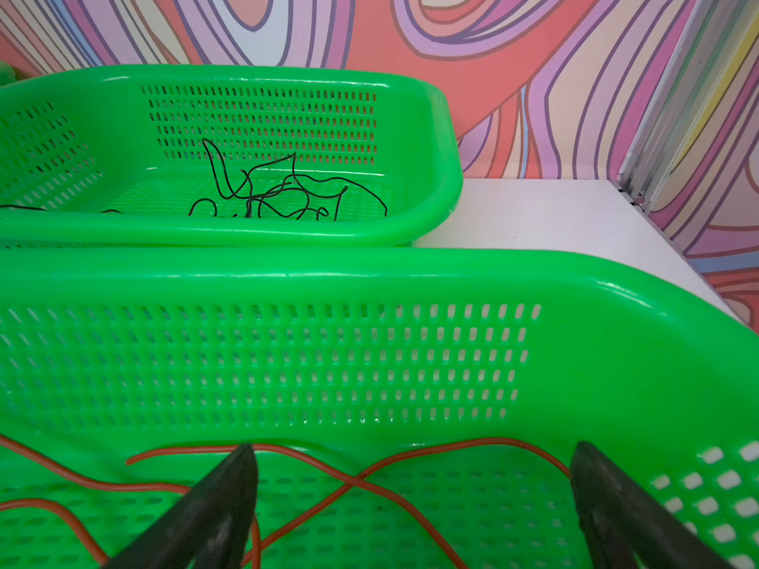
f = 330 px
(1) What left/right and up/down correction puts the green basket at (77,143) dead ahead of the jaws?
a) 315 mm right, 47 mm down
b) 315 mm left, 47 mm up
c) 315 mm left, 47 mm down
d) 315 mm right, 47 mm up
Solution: b
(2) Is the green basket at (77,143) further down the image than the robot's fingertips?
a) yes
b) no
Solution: b
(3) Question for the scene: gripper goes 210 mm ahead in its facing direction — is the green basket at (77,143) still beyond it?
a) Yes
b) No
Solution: a
